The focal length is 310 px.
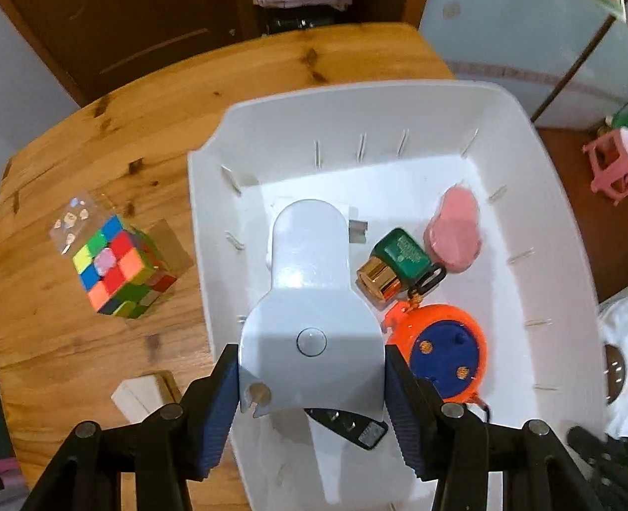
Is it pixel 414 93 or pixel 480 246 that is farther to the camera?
pixel 480 246

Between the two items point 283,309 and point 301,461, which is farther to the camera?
point 301,461

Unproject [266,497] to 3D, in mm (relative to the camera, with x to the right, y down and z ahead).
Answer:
(-27, 137, 134)

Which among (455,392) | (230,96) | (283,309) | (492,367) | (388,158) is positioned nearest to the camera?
(283,309)

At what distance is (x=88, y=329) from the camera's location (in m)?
0.224

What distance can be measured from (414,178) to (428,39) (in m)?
0.646

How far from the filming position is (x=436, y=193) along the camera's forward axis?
251 mm

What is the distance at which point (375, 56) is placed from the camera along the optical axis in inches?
11.95

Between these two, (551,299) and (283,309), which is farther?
(551,299)

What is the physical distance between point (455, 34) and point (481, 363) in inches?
32.35

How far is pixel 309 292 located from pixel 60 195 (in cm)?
34.3

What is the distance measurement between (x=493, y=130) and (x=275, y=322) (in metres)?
0.238

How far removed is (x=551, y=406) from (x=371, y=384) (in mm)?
212

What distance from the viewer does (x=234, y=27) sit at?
3.273ft

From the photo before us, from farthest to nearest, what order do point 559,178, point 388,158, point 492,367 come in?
1. point 559,178
2. point 388,158
3. point 492,367

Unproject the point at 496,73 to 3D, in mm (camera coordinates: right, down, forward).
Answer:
(593, -605, 738)

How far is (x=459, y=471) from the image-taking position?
1.89 inches

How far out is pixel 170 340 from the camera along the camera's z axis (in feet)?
0.730

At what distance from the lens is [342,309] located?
0.348 ft

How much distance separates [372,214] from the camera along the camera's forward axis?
24.7 centimetres

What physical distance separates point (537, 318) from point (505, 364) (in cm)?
4.7

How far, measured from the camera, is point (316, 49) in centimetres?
30.6

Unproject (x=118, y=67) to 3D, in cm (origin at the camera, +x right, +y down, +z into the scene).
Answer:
(-85.2, -85.3, 96.0)
